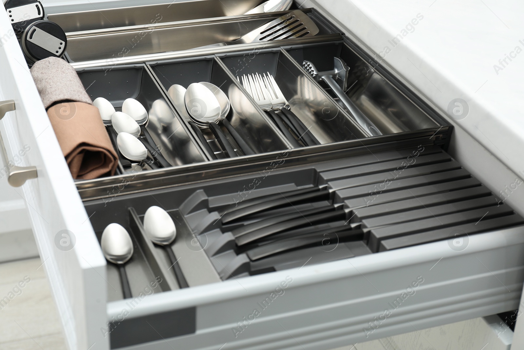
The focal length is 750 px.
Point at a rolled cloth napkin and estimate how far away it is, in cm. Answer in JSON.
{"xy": [75, 120], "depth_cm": 91.6}
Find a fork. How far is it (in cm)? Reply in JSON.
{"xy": [266, 105], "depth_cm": 110.9}
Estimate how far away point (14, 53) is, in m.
0.95
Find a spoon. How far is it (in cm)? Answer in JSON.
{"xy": [163, 237], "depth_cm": 86.1}
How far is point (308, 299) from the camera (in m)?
0.81
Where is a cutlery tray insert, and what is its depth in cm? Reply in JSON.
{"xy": [175, 35], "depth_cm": 122.0}
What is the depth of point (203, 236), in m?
0.88
